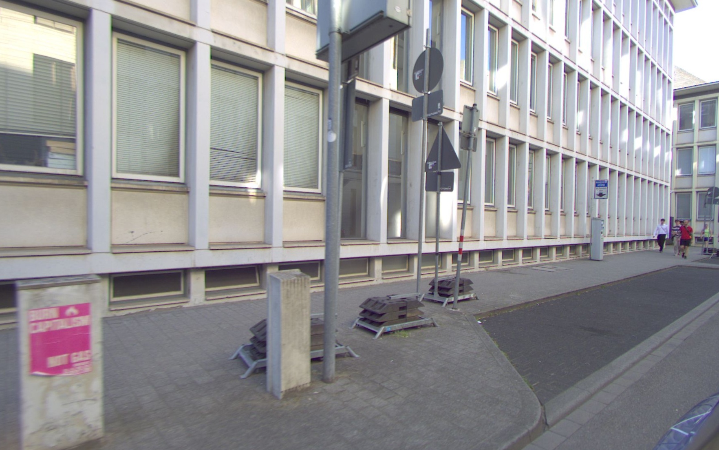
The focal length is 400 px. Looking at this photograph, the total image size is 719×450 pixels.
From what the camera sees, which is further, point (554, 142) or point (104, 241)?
point (554, 142)

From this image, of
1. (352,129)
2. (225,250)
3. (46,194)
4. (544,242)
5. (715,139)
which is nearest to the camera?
(352,129)

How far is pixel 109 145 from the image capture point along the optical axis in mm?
5299

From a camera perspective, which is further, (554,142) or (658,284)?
(554,142)

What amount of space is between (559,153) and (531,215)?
2.64m

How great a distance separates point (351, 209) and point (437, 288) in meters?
6.21

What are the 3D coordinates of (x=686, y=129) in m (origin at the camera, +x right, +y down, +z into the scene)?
(24.98, -6.99, 31.03)

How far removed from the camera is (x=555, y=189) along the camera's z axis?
14.8 meters

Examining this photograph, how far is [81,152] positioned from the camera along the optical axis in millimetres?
5347

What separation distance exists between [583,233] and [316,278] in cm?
1319

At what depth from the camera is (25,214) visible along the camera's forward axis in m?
4.92

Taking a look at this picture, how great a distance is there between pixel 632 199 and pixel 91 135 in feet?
76.8

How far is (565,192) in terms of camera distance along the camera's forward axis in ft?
51.2

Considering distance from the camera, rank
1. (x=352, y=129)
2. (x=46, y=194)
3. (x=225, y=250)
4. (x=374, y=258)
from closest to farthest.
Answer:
(x=352, y=129) → (x=46, y=194) → (x=225, y=250) → (x=374, y=258)

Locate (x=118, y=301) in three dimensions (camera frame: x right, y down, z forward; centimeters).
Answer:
(-335, 102, 562)

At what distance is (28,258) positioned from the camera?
4775 millimetres

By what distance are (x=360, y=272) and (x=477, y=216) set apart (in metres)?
4.39

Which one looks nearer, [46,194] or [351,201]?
[46,194]

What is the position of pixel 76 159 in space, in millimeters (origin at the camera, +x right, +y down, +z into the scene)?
(-3767, -832, 5372)

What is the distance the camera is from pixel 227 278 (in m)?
6.74

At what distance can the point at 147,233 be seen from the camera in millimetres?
5849

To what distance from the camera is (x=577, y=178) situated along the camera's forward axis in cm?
1557

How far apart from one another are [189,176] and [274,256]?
1825 millimetres
